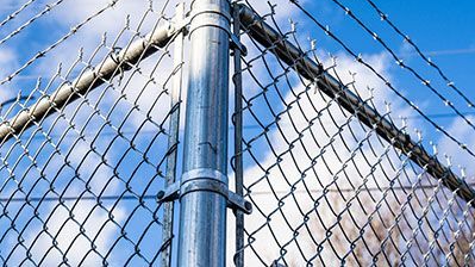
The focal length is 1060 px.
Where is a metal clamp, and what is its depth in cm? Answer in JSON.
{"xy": [205, 185], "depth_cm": 153.0}
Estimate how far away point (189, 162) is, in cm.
155.4
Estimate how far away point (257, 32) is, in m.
1.858
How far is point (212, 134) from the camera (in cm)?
157.3
